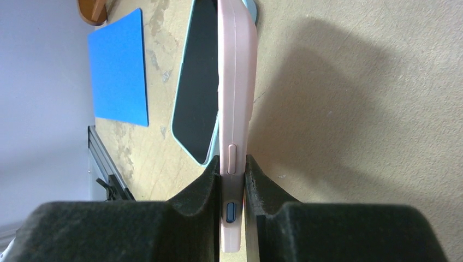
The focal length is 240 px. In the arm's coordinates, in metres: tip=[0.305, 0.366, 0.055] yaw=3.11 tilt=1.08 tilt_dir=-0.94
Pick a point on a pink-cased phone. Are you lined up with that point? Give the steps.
Pink-cased phone: pixel (237, 27)
Where the gripper would land if it went straight down: (274, 151)
Offset right in the image: about 0.047 m (measured parallel to the ground, though from here the point appears left of the landing spot)
Offset up in the image: about 0.061 m
Image right, in the arm's axes = (cos(yaw), sin(yaw)) = (cos(3.11), sin(3.11)) = (-1.000, 0.032)
Image up, in the arm's axes = (-sin(yaw), cos(yaw)) = (-0.032, -1.000)
Move = offset right * image right + offset up * image up = 0.047 * (-1.000, 0.032) + 0.061 * (-0.032, -1.000) = (-0.049, -0.059) m
Goal = tip + move = (0.305, 0.366) + (-0.049, -0.059) = (0.256, 0.307) m
Length of the move = sqrt((-0.049)^2 + (-0.059)^2) = 0.077 m
Lined up (within 0.02 m)? 0.077 >= 0.02, so no
